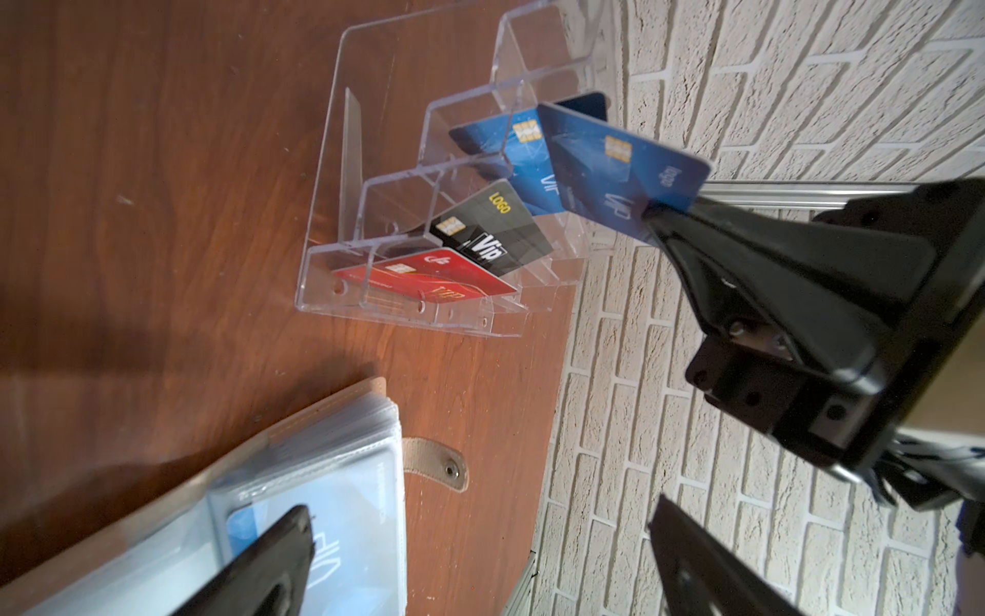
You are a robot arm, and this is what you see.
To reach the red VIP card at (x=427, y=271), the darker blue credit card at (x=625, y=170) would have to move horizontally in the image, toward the left.
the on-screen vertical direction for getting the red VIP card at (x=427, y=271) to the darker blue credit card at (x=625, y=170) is up
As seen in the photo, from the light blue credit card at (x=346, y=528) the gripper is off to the right.
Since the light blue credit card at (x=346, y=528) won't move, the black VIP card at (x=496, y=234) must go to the left in the image to meet it.
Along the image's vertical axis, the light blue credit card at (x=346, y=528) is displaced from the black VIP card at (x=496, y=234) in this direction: down.
